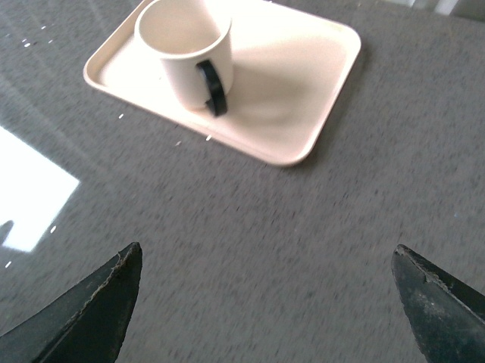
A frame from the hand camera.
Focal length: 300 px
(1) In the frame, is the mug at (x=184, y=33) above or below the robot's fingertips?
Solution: The mug at (x=184, y=33) appears above the robot's fingertips in the frame.
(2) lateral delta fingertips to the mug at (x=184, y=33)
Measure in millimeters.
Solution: Around 72 millimeters to the left.
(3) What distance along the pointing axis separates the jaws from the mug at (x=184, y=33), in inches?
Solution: That'd be 11.4 inches.
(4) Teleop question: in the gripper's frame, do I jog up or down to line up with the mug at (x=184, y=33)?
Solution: Shift up.
